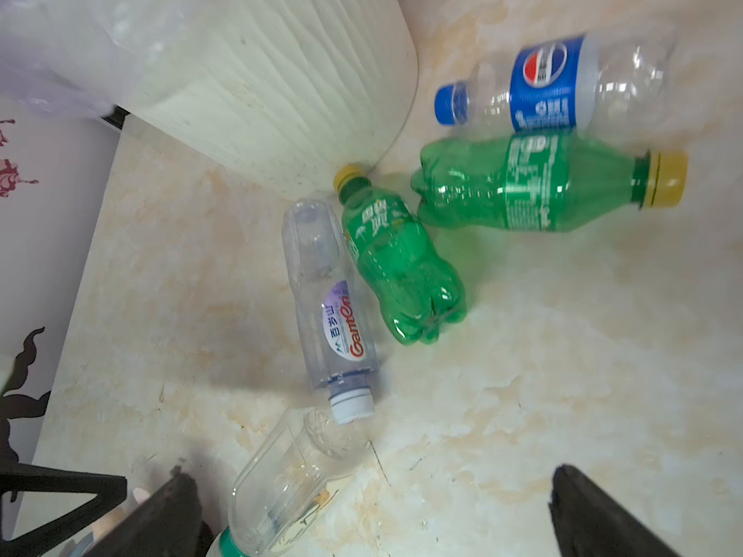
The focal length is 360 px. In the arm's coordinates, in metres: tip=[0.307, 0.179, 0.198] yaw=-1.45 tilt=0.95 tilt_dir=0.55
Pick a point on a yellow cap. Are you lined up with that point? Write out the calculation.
Yellow cap: pixel (666, 180)
Where the gripper would land, going straight down: (506, 450)
Gap right in the picture ≈ 0.111 m
Gap up in the picture ≈ 0.133 m
Picture right, in the arm's axes = (cos(yaw), sin(yaw)) = (cos(-1.45), sin(-1.45)) = (0.121, -0.993)
Picture up, in the arm's axes = (-sin(yaw), cos(yaw)) = (0.993, 0.121)
Move = gap right · picture right + gap up · picture up = 0.111 · (0.121, -0.993) + 0.133 · (0.993, 0.121) = (0.146, -0.094) m
New position = tip + move = (0.307, 0.179) + (0.146, -0.094) = (0.453, 0.085) m
Length of the move = √(0.146² + (-0.094)²) = 0.174 m
Lined up (within 0.02 m)? 0.174 ≥ 0.02, so no
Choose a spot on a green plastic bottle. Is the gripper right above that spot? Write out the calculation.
Green plastic bottle: pixel (415, 282)
Where the gripper would land, going straight down: (506, 450)
Gap right in the picture ≈ -0.035 m
Gap up in the picture ≈ 0.099 m
Picture right, in the arm's axes = (cos(yaw), sin(yaw)) = (cos(-1.45), sin(-1.45)) = (0.121, -0.993)
Picture up, in the arm's axes = (-sin(yaw), cos(yaw)) = (0.993, 0.121)
Move = gap right · picture right + gap up · picture up = -0.035 · (0.121, -0.993) + 0.099 · (0.993, 0.121) = (0.094, 0.047) m
New position = tip + move = (0.307, 0.179) + (0.094, 0.047) = (0.401, 0.226) m
Length of the move = √(0.094² + 0.047²) = 0.105 m
Lined up (within 0.02 m)? 0.105 ≥ 0.02, so no
